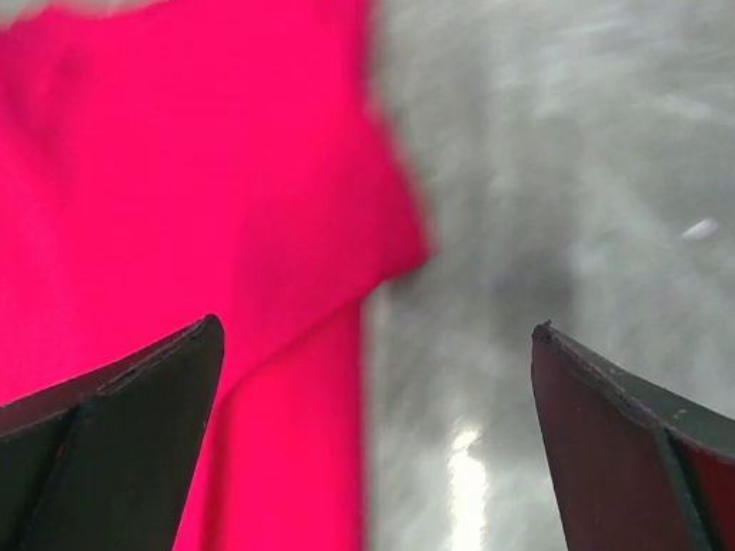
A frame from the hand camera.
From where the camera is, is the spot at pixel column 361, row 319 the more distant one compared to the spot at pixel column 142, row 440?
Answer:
Yes.
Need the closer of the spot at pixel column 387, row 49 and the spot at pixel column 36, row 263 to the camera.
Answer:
The spot at pixel column 387, row 49.
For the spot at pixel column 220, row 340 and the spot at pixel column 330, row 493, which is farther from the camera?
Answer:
The spot at pixel column 330, row 493.
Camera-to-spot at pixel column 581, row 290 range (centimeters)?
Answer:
22.2 cm.
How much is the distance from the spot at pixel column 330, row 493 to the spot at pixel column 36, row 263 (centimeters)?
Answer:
20.5 cm.
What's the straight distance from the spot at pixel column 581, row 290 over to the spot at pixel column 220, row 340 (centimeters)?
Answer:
14.5 cm.
